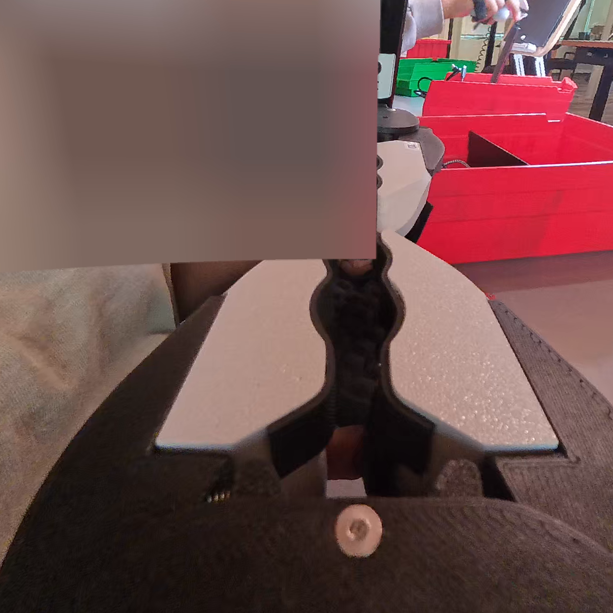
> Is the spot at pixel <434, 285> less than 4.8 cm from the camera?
no
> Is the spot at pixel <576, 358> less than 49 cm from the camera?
yes
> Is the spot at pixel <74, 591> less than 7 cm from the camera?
yes
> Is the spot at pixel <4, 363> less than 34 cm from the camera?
yes
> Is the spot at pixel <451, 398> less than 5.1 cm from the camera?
no
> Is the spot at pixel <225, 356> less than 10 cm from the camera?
yes
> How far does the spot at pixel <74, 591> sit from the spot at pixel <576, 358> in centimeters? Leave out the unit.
30.7
